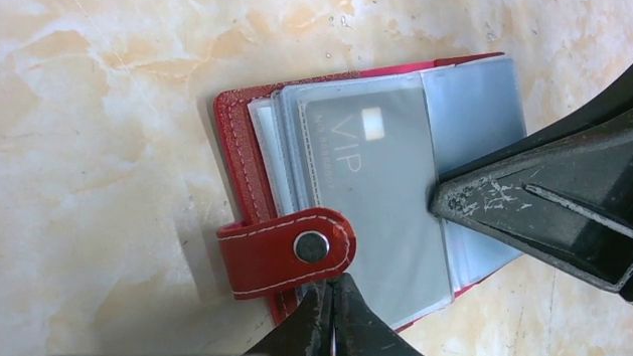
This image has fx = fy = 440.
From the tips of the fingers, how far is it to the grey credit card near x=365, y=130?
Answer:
I'd put it at 2.2 in.
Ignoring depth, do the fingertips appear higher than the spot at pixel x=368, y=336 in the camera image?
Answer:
Yes.
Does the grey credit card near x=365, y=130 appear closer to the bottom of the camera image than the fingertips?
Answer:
No.
